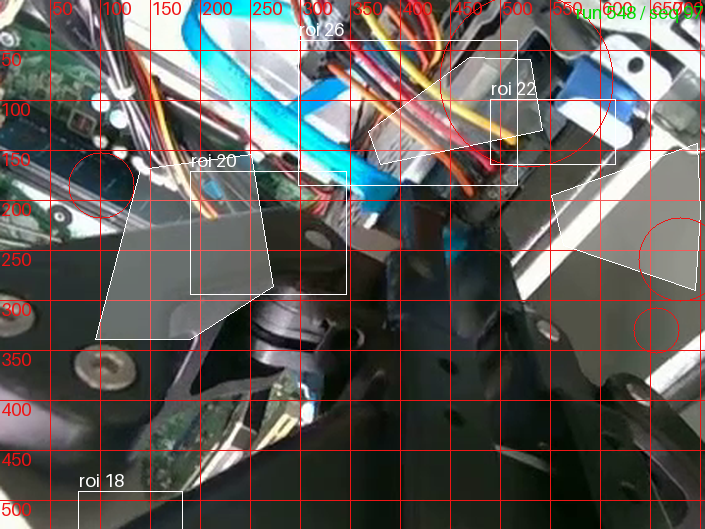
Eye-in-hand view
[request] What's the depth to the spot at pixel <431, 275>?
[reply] 115 millimetres.
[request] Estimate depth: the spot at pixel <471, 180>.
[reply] 148 millimetres.
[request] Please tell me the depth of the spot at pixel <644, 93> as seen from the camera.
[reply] 130 millimetres.
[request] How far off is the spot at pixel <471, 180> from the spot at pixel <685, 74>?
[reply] 50 millimetres.
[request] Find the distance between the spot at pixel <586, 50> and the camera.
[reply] 128 millimetres.
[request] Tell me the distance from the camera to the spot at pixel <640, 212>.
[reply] 238 millimetres.
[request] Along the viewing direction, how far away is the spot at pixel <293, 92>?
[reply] 303 millimetres.
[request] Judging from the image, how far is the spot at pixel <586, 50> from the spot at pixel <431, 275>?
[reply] 56 millimetres.
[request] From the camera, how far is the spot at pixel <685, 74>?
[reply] 133 millimetres.
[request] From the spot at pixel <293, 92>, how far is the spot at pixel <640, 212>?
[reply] 159 millimetres.
